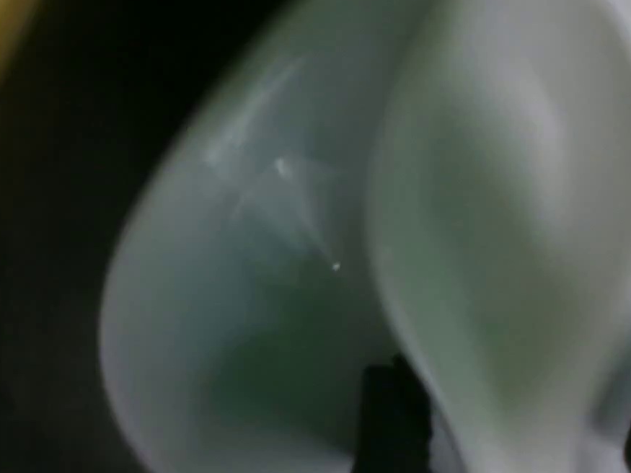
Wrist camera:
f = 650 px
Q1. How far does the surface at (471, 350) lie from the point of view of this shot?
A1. 13 centimeters

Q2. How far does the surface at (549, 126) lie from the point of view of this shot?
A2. 12 centimeters

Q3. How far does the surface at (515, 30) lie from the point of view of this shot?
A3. 11 centimeters

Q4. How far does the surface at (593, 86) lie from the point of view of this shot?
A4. 12 centimeters

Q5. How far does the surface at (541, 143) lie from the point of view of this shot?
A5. 12 centimeters

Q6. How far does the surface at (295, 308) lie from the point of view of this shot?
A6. 12 centimeters

